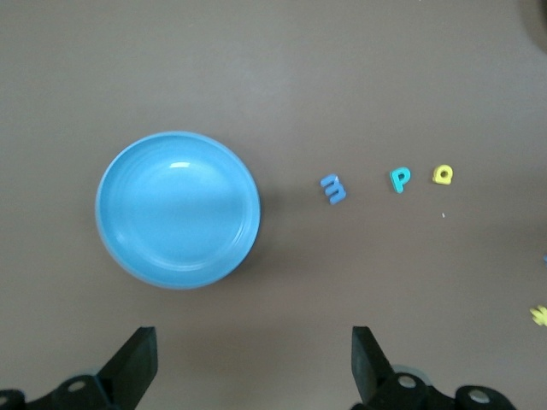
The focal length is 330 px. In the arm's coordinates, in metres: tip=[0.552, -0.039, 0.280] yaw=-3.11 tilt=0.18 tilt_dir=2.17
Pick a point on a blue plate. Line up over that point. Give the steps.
Blue plate: pixel (179, 209)
Going straight down, the gripper lands at: (246, 207)
Offset right in the image ≈ -0.087 m
Offset up in the image ≈ -0.001 m
Image right, in the arm's axes = (cos(yaw), sin(yaw)) = (cos(-3.11), sin(-3.11)) = (-1.000, -0.032)
Image up, in the arm's axes = (-sin(yaw), cos(yaw)) = (0.032, -1.000)
Move = offset right × image right + offset up × image up = -0.087 × (-1.000, -0.032) + (-0.001) × (0.032, -1.000) = (0.087, 0.004) m
New position = tip + move = (0.552, -0.039) + (0.087, 0.004) = (0.639, -0.035) m
Length of the move = √(0.087² + 0.004²) = 0.087 m
Already lined up (within 0.02 m)? 0.087 ≥ 0.02, so no
